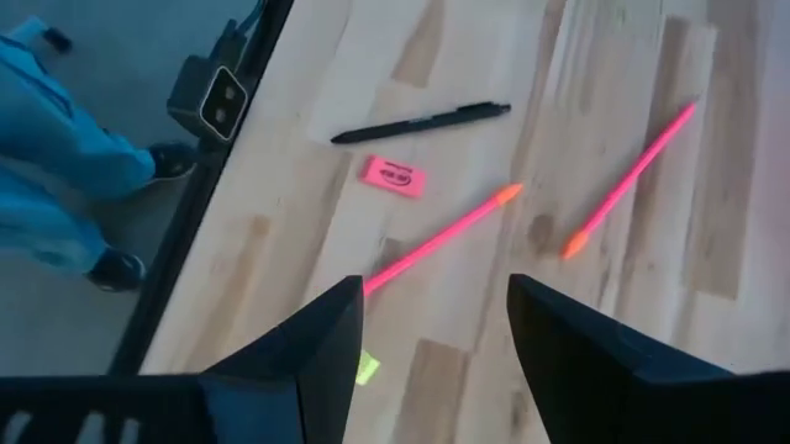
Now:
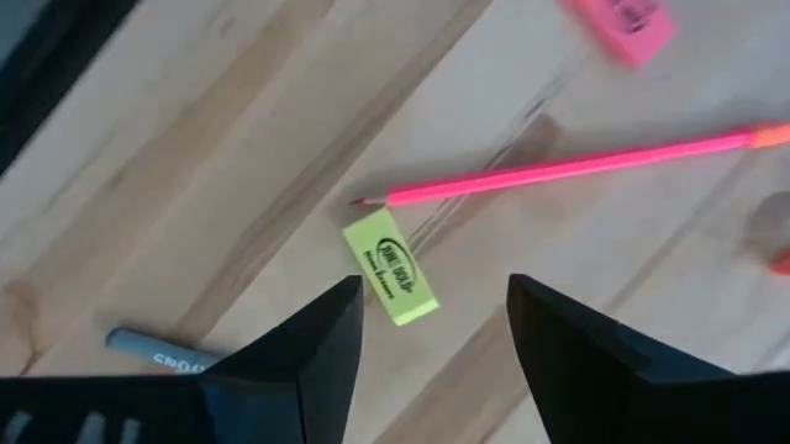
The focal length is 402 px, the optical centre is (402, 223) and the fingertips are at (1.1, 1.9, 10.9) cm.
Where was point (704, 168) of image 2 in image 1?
[486, 224]
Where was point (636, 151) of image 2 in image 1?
[442, 232]
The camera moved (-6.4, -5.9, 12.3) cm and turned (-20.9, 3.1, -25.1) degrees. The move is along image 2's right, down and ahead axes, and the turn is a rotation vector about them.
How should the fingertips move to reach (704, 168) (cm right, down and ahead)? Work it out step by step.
In image 1: (486, 224)
Lens distortion: small
Corrected for the turn = (486, 224) rotated by (20.9, -3.1, 25.1) degrees = (492, 110)
Shift in x = 492 − 704 = -212 px
Pixels from centre = 492 − 402 = 90 px
Depth = (focal length × move right − pixels from centre × move ahead) ÷ shift = (402 × (-6.4) − 90 × 12.3) ÷ (-212) = (-2572.8 − 1107) ÷ (-212) = -3679.8 ÷ (-212) = 17.4 cm
Right of the camera = (x − centre x) × depth ÷ focal length = (704 − 402) × 17.4 ÷ 402 = 13.1 cm
Down from the camera = (y − centre y) × depth ÷ focal length = (168 − 223) × 17.4 ÷ 402 = -2.4 cm
Offset = (right, down, depth) − fingertips = (13.1, -2.4, 17.4) − (1.1, 1.9, 10.9) = (12.0, -4.3, 6.5) cm
Between the fingers? no
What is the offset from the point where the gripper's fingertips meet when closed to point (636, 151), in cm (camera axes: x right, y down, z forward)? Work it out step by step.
In image 1: (442, 232)
Lens distortion: small
Corrected for the turn = (442, 232) rotated by (20.9, -3.1, 25.1) degrees = (447, 98)
Shift in x = 447 − 636 = -189 px
Pixels from centre = 447 − 402 = 45 px
Depth = (focal length × move right − pixels from centre × move ahead) ÷ shift = (402 × (-6.4) − 45 × 12.3) ÷ (-189) = (-2572.8 − 553.5) ÷ (-189) = -3126.3 ÷ (-189) = 16.5 cm
Right of the camera = (x − centre x) × depth ÷ focal length = (636 − 402) × 16.5 ÷ 402 = 9.6 cm
Down from the camera = (y − centre y) × depth ÷ focal length = (151 − 223) × 16.5 ÷ 402 = -3.0 cm
Offset = (right, down, depth) − fingertips = (9.6, -3.0, 16.5) − (1.1, 1.9, 10.9) = (8.5, -4.9, 5.6) cm
Between the fingers? no
